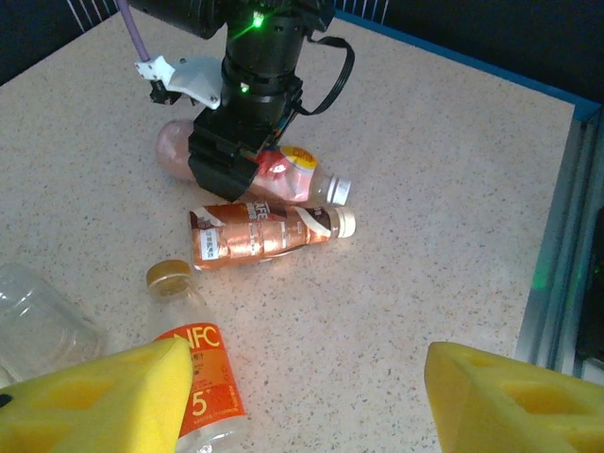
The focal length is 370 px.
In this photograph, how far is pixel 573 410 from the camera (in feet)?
0.204

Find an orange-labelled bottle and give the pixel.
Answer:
(198, 368)

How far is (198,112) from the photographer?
484mm

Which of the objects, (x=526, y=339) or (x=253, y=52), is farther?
(x=526, y=339)

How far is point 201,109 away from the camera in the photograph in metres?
0.487

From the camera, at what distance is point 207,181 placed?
0.346 meters

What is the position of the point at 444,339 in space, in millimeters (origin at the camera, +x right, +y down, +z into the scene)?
(135, 107, 346)

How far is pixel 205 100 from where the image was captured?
310 millimetres

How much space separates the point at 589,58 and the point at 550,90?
5.7 cm

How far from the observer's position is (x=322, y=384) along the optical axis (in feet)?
1.051

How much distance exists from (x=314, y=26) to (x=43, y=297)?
0.337m

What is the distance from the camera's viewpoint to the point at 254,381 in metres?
0.319

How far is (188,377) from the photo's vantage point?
9.3cm

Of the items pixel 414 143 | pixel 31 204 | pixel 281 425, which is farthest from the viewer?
pixel 414 143

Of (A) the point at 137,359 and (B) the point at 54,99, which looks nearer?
(A) the point at 137,359

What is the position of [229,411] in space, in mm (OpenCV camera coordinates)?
(-51, 130, 256)

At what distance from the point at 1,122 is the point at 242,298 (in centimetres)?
39.4

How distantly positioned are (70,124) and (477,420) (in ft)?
1.774
